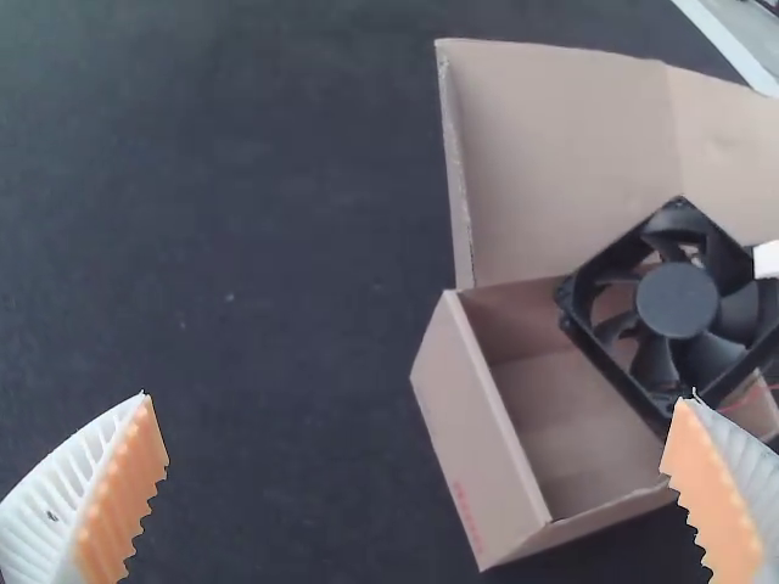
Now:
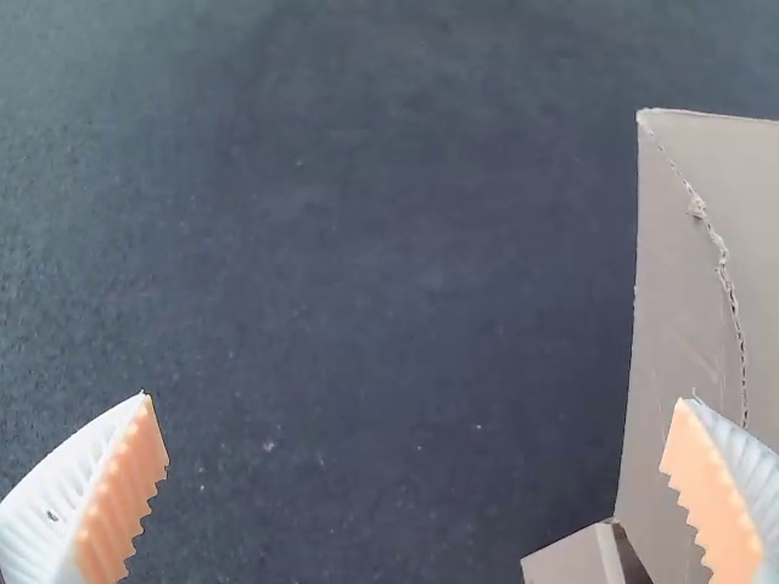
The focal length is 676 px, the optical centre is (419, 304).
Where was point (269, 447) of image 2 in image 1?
[224, 295]
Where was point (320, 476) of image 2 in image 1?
[261, 312]
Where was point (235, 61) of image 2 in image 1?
[190, 60]
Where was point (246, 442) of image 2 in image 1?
[208, 293]
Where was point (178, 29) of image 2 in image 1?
[145, 40]
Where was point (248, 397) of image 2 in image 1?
[209, 265]
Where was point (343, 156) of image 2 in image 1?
[271, 119]
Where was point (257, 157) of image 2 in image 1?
[210, 121]
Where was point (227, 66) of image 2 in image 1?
[184, 64]
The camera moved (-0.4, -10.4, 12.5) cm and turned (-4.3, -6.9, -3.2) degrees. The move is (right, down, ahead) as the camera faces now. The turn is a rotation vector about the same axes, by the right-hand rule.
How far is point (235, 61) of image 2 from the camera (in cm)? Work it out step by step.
Same point in image 1: (190, 60)
Lens distortion: too large to triangulate
Depth: about 40.2 cm
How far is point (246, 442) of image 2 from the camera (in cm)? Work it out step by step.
Same point in image 1: (208, 293)
Lens distortion: too large to triangulate
Depth: about 28.1 cm
